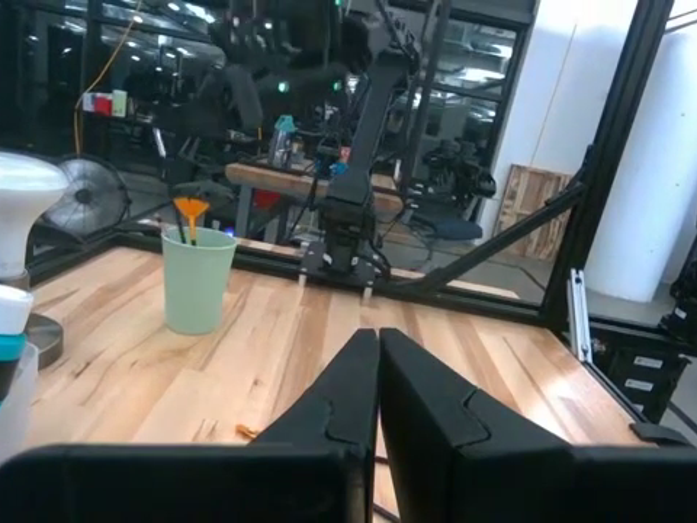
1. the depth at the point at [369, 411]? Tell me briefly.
Around 6.5cm.
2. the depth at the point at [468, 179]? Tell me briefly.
Around 194.9cm.
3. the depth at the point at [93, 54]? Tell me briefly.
Around 371.8cm.
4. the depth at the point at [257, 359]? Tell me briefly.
Around 49.8cm.
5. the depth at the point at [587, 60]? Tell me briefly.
Around 420.5cm.
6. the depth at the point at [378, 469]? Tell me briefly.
Around 37.2cm.
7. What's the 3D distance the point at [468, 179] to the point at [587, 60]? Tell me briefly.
Around 314.1cm.
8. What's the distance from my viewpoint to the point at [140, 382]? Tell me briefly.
I'd estimate 41.8cm.
